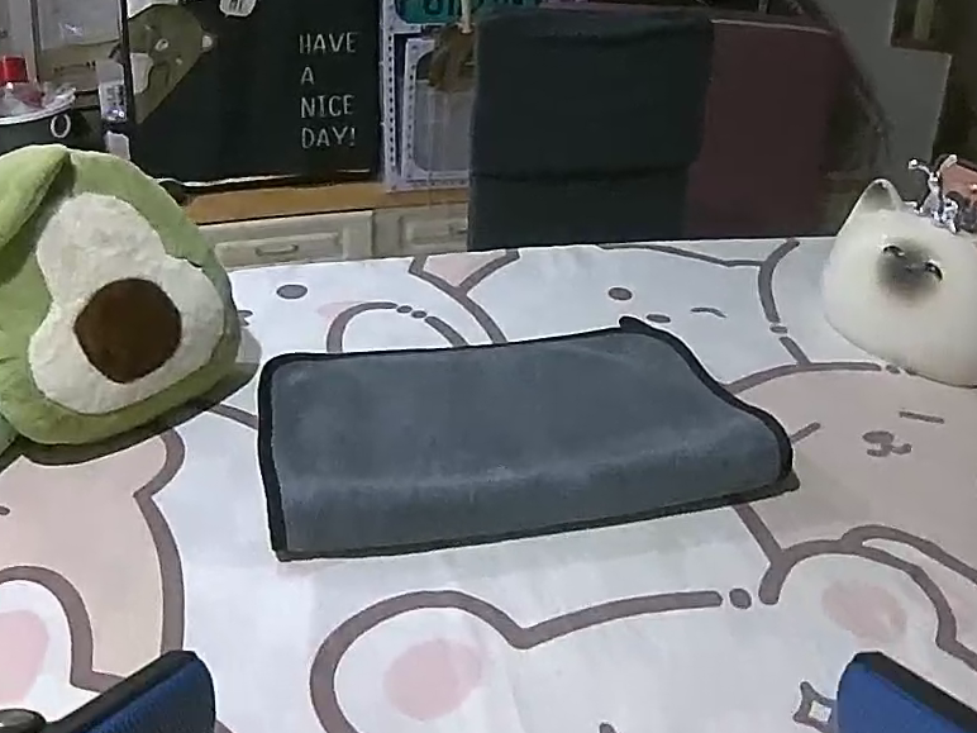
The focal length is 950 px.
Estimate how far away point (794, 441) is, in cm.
59.8
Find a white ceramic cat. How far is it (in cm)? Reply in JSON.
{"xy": [924, 296], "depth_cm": 65.1}
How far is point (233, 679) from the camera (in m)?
0.415
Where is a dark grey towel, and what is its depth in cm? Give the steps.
Position in the image: (384, 451)
Opposite edges: (261, 462), (757, 410)
Apparent size = √((757 - 261)² + (462 - 410)²) = 499 px
Physical size ≈ 29.7 cm
Distance from the camera = focal length · physical size / apparent size = 950 · 29.7 / 499 = 56.5 cm
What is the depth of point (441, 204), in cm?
228.6
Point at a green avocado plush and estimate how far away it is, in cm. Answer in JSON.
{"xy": [87, 296], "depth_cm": 51.8}
